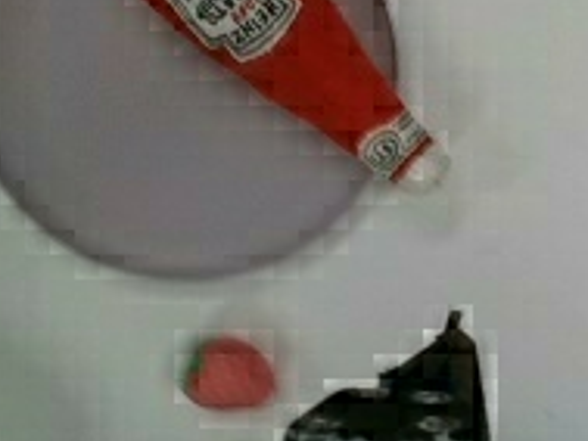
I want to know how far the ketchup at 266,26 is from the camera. 50.8 cm
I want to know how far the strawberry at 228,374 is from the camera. 55.2 cm
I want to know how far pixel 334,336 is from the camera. 56.0 cm
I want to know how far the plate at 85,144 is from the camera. 56.2 cm
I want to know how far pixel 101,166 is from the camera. 56.4 cm
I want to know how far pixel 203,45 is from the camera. 52.1 cm
